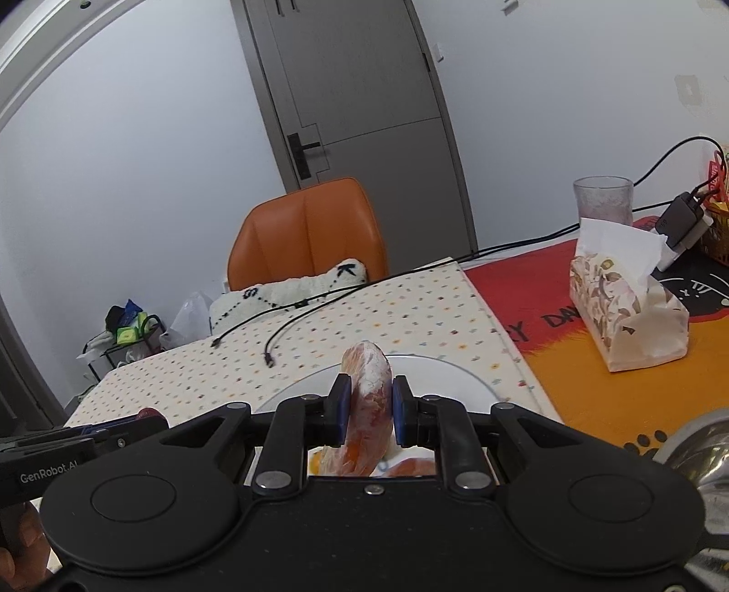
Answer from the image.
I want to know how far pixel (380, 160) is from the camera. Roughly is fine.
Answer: 157 centimetres, roughly.
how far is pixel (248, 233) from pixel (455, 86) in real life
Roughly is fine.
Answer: Just about 112 centimetres.
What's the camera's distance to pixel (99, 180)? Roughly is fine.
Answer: 139 centimetres.
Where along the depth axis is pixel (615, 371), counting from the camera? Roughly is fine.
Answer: Around 23 centimetres.
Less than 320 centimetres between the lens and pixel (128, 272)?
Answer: Yep
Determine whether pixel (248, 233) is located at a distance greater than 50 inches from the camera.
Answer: Nope
